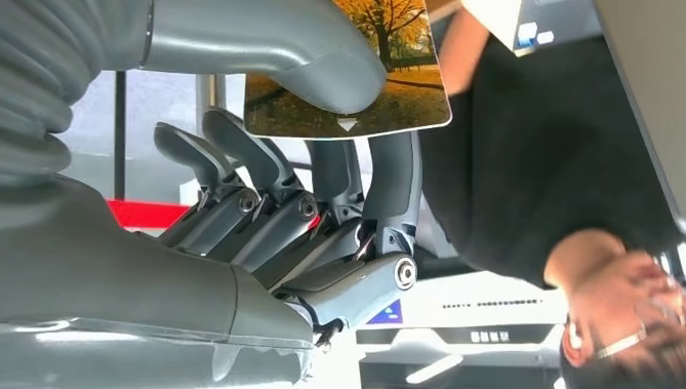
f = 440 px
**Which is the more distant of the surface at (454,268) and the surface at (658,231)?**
The surface at (454,268)

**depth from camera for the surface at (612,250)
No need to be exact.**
About 611 millimeters

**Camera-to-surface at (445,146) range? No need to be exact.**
About 754 millimeters

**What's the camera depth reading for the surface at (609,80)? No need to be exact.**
About 655 millimeters

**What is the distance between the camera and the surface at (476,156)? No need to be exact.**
About 722 millimeters

